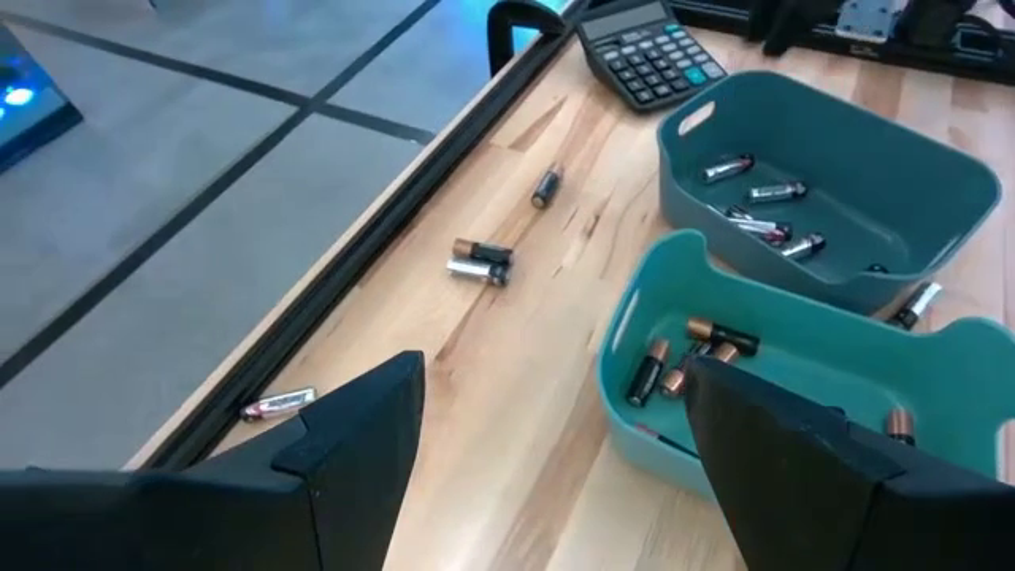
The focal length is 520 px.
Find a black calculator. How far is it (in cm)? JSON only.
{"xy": [646, 57], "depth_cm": 54.3}
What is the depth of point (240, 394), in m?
0.347
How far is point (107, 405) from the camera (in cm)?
132.4
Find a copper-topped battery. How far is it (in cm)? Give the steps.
Position in the image: (703, 330)
Edges: (686, 324), (757, 348)
Apparent size = √((757 − 686)² + (348 − 324)²) = 75 px
Actual size ≈ 4.8 cm
Depth = focal length × actual size / apparent size = 520 × 4.8 / 75 = 33.3 cm
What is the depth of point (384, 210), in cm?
44.0
